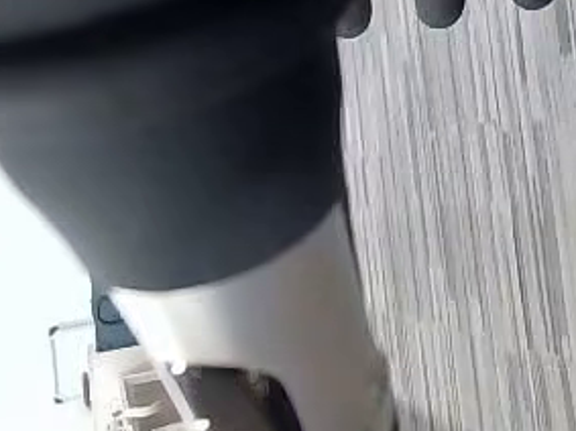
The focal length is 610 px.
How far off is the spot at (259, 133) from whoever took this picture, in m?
0.059 m.

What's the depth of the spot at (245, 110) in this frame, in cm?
5.7 cm.

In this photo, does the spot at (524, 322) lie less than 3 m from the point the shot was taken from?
Yes.

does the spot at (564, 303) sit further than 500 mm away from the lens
Yes.

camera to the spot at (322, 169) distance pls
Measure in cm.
6.7 cm.

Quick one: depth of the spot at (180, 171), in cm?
5.9 cm.

